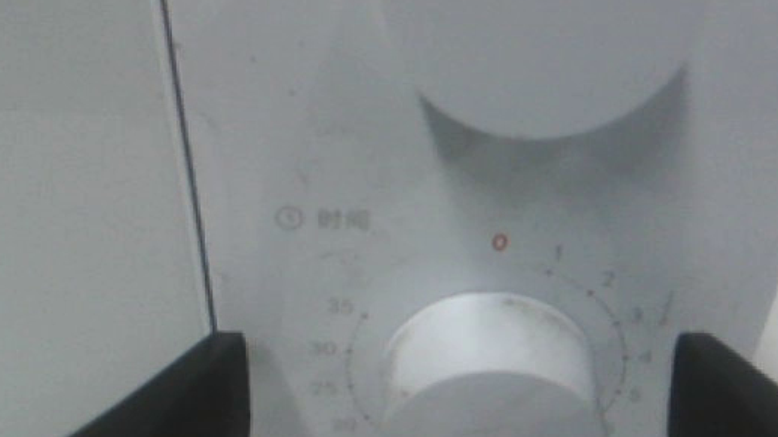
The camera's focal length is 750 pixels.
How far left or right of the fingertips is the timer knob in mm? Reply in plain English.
Something like 4 millimetres to the right.

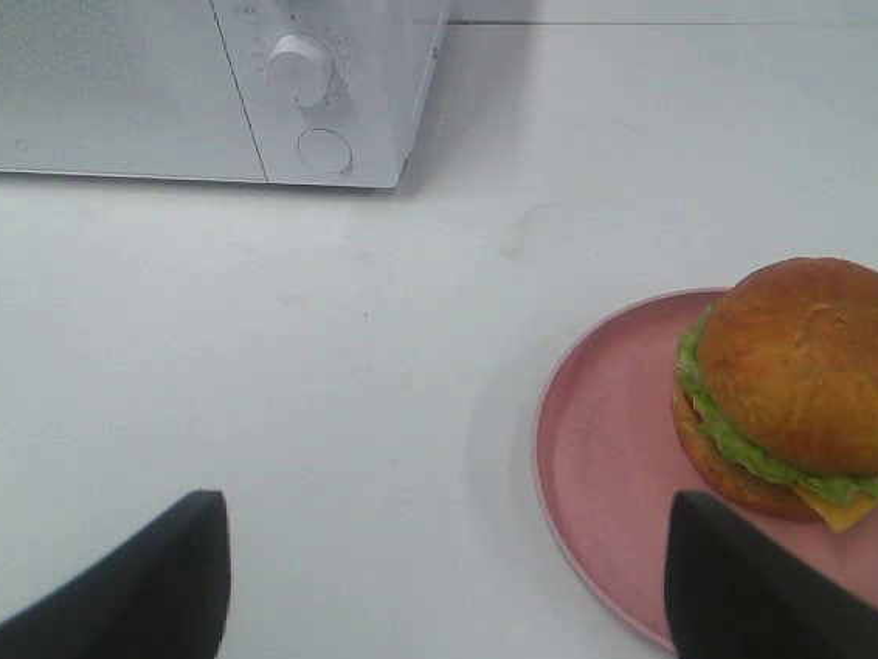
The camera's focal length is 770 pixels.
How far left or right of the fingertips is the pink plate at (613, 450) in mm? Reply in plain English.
Something like 88 millimetres to the right.

